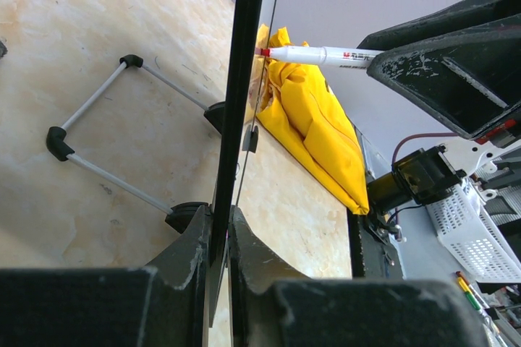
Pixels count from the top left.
Question: If this photo were flipped top-to-bottom, on which side of centre would the marker located at (349, 58) be: right or left?
(1) left (2) right
Answer: 2

Question: When adding a border on one side to centre the marker located at (349, 58), which side is left without a border, left or right?
(1) right (2) left
Answer: 2

